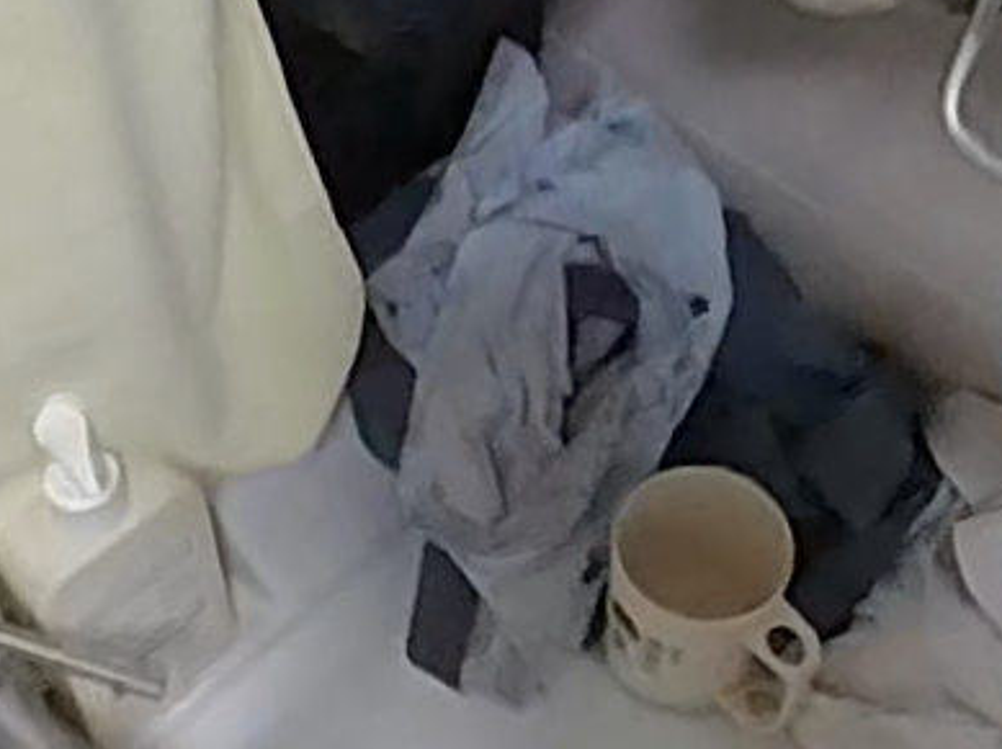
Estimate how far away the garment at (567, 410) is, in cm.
74.3
